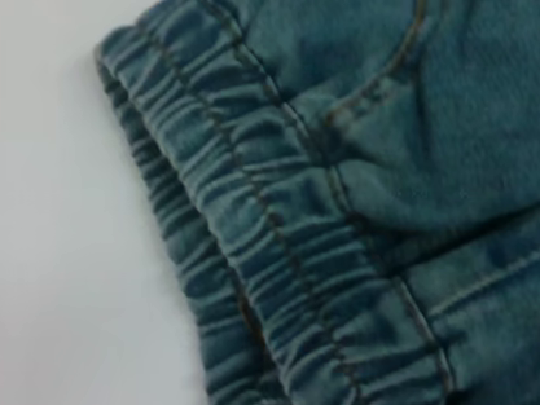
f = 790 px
distance camera to pixel 137,282: 258 mm.
pixel 200,290 camera range: 251 mm.
camera-to-pixel 119,225 distance: 263 mm.
distance camera to pixel 504,51: 261 mm.
estimated depth of pixel 176,1: 267 mm.
